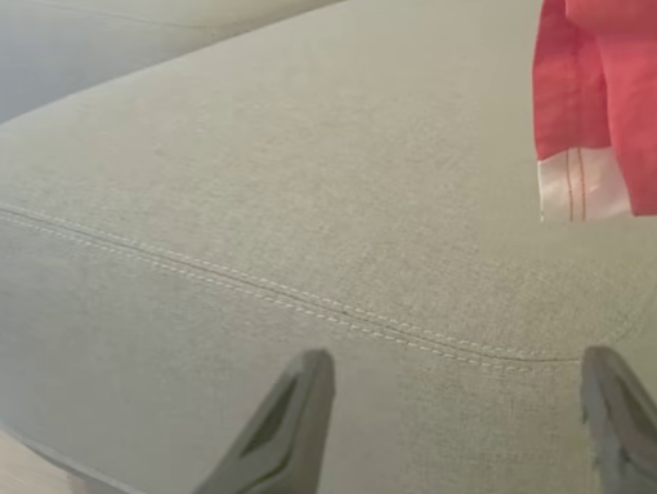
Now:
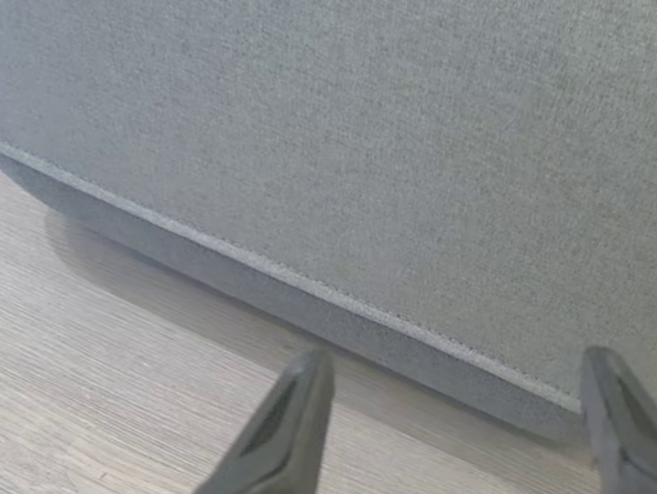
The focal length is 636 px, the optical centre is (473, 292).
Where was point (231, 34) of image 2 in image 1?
[153, 393]
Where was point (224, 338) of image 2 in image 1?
out of view
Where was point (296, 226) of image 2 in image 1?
out of view
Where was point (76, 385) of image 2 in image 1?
out of view
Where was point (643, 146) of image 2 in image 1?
[414, 469]
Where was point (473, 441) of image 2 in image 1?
out of view
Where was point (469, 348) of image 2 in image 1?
out of view
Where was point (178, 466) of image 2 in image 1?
out of view
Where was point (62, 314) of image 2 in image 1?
out of view
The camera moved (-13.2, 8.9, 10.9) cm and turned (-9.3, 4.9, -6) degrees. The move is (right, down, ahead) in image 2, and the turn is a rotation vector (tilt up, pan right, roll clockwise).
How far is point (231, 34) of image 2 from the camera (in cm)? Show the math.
In image 1: (153, 393)
Lens distortion: small
Without the rotation = (153, 393) rotated by (9.3, -4.9, 6) degrees = (81, 253)
Parallax in y = 253 - 34 = 219 px
Pixels from centre = 253 - 292 = -39 px
Depth = (focal length × move down - pixels from centre × move ahead) / parallax = (636 × 8.9 - (-39) × 10.9) / 219 = (5660.4 - (-425.1)) / 219 = 6085.5 / 219 = 27.8 cm
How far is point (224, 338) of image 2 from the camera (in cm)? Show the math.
In image 1: out of view, so can't triangulate
Depth ≈ 47.1 cm
